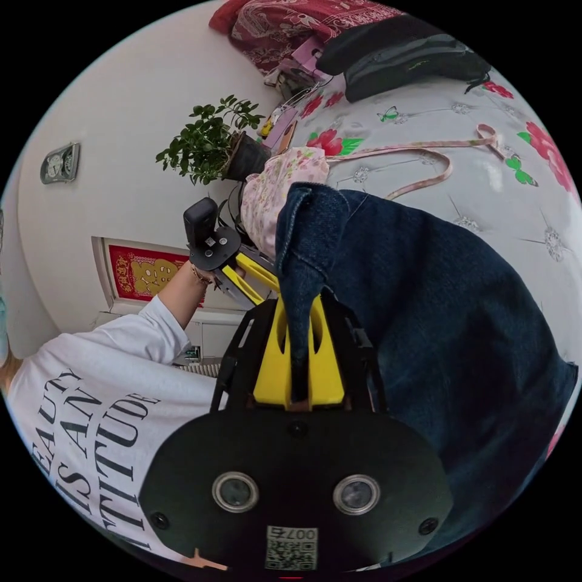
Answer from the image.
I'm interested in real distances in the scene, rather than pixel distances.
- direct distance the point at (231, 359)–the point at (373, 225): 182 mm
- the point at (160, 237) ↔ the point at (262, 209) distance: 1210 mm
- distance camera to the point at (160, 237): 1048 mm
- depth at the point at (419, 195): 151 mm
